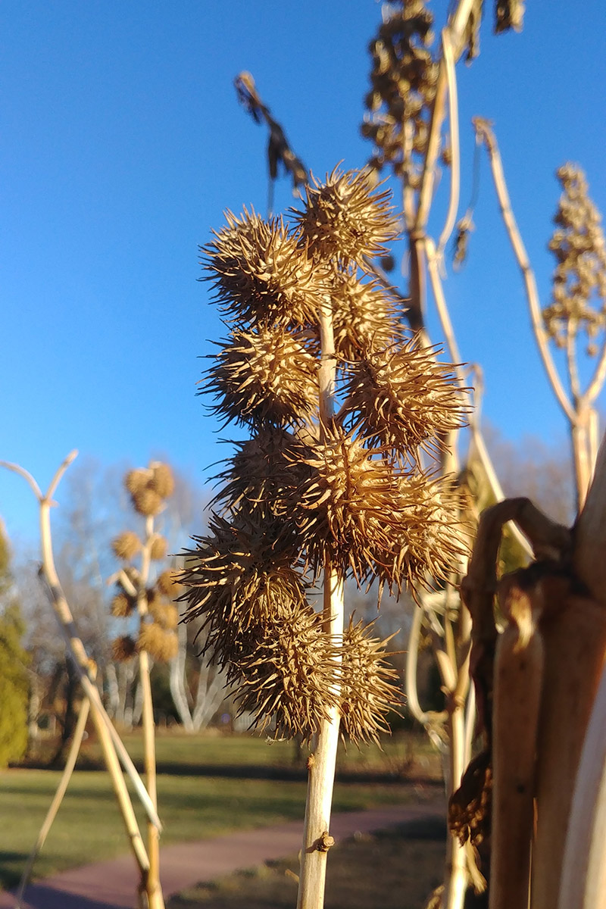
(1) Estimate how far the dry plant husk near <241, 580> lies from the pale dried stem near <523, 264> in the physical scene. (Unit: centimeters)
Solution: It comes to 34.5 cm.
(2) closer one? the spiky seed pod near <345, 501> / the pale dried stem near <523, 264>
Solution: The closer one is the spiky seed pod.
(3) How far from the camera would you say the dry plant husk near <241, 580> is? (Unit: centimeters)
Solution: Looks like 21.5 cm.
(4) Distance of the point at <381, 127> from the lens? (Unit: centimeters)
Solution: Looks like 48.5 cm.
